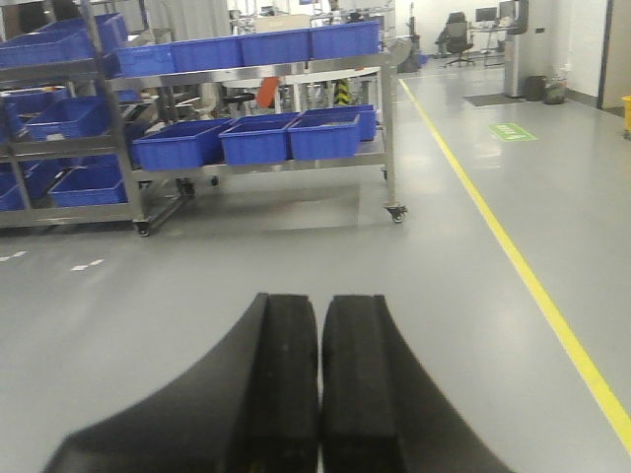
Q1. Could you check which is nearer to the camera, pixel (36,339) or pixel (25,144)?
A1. pixel (36,339)

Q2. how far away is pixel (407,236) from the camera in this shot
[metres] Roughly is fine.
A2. roughly 2.4 metres

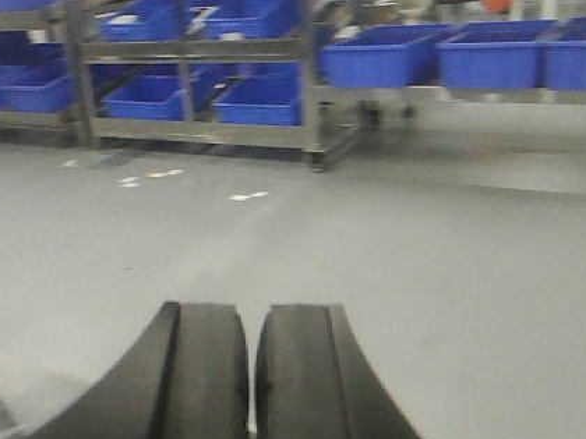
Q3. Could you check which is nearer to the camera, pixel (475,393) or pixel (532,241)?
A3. pixel (475,393)

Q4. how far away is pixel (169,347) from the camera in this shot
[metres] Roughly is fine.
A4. roughly 0.1 metres

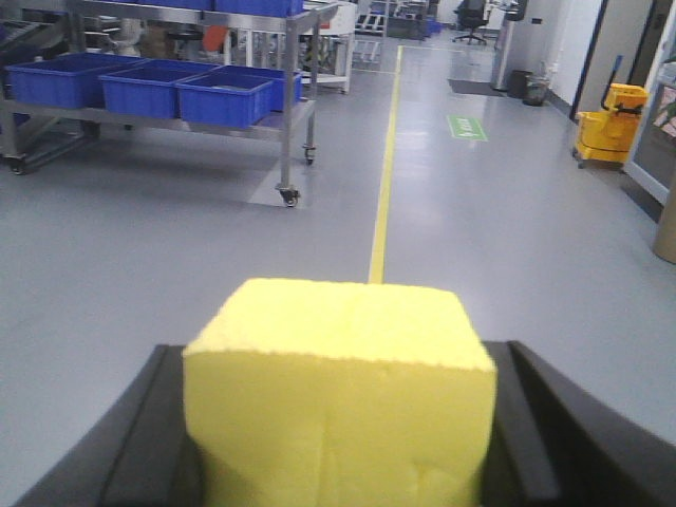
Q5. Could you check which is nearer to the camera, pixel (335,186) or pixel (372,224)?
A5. pixel (372,224)

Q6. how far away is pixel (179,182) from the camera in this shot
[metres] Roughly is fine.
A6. roughly 2.7 metres

